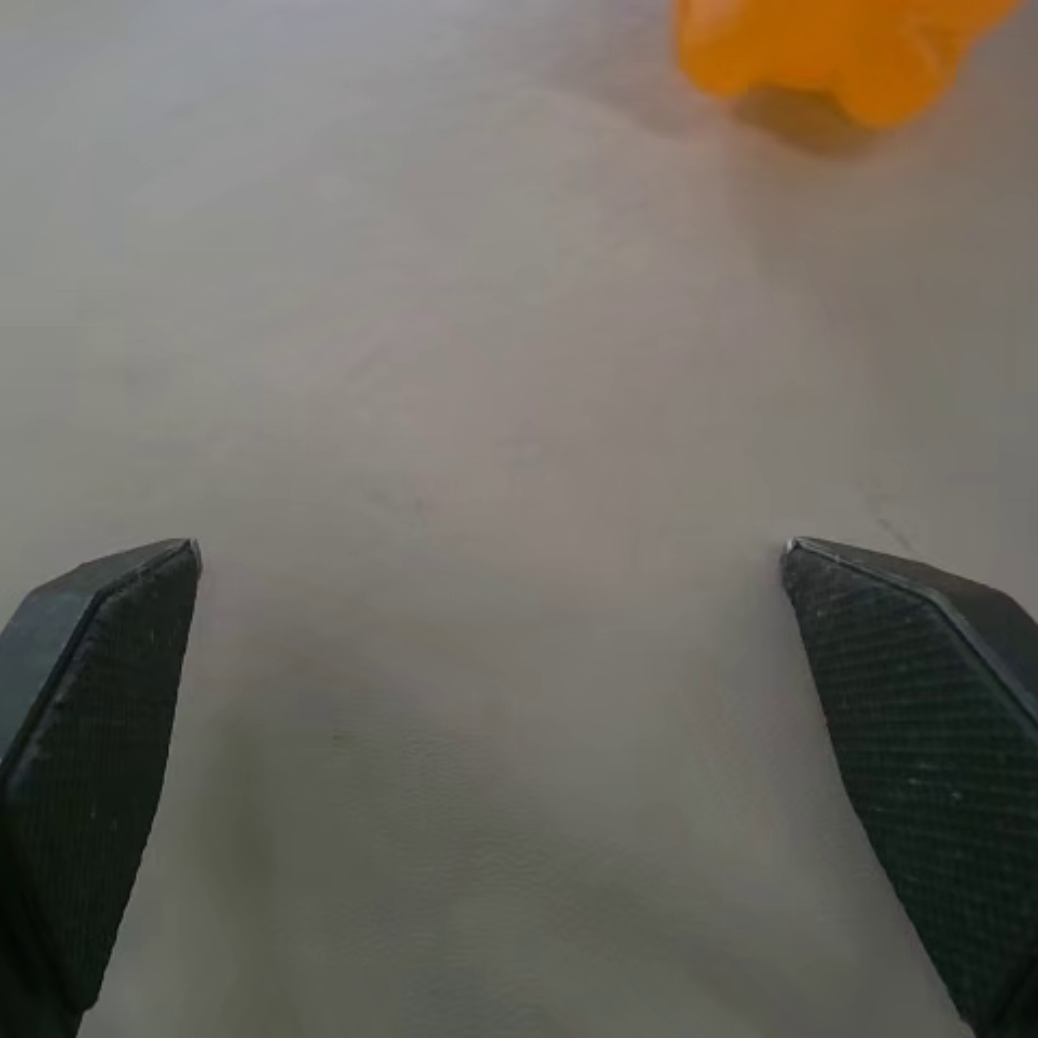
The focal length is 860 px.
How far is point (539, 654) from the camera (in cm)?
10.0
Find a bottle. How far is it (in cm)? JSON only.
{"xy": [822, 46], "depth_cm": 11.6}
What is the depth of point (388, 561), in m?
0.11
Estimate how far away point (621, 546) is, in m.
0.11
